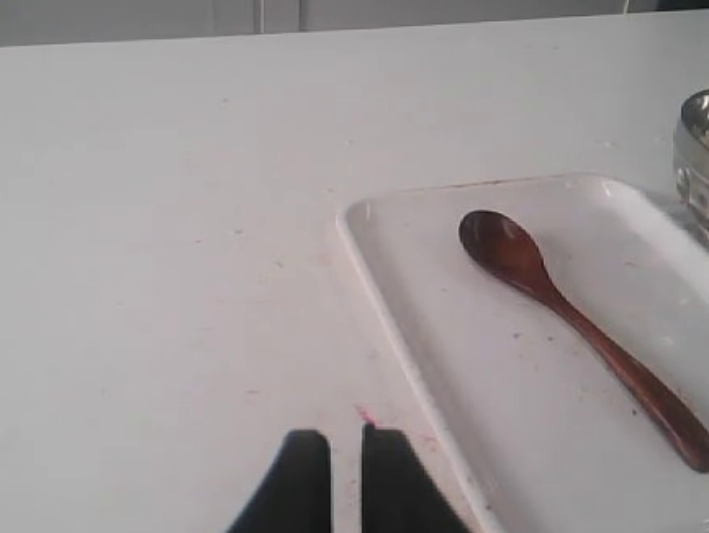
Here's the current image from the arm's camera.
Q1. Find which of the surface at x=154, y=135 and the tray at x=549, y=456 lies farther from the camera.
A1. the surface at x=154, y=135

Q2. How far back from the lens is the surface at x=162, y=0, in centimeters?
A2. ~87.5cm

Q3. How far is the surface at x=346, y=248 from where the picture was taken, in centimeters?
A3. ~48.0cm

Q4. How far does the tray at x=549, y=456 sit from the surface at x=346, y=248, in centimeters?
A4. ~17.5cm

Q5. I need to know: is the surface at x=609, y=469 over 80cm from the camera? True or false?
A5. false

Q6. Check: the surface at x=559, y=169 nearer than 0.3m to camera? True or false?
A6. false

